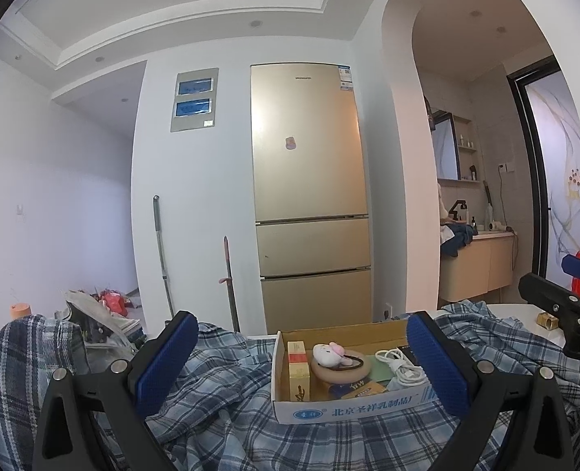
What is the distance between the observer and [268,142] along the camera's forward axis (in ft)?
3.585

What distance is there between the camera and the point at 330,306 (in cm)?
115.0

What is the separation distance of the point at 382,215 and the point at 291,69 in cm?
104.4

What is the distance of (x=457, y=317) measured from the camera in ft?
1.215

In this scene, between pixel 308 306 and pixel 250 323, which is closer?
pixel 308 306

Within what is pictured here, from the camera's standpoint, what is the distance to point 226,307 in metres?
1.627

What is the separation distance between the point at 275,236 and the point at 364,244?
1.389 feet

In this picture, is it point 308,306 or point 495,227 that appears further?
point 495,227

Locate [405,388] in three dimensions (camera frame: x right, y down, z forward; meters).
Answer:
(0.126, 0.170, 0.219)

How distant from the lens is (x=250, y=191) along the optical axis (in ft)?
5.277

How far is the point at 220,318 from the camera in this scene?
1627mm

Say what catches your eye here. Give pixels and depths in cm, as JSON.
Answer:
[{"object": "gold fridge", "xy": [312, 193], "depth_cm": 112.1}, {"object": "yellow carton", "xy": [298, 366], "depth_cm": 26.9}, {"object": "blue plaid shirt", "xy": [304, 446], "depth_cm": 19.2}, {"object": "small white plush toy", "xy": [328, 352], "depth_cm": 27.9}, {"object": "shallow cardboard box", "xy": [344, 407], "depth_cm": 22.0}]

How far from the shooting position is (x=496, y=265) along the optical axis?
1.312 metres

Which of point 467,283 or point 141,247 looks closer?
point 467,283

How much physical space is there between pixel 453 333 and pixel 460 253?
115.3cm

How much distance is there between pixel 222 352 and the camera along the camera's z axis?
38.4 cm

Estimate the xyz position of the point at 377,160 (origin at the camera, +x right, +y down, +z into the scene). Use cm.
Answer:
(57.3, -49.4, 152.7)

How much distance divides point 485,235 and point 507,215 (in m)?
0.612
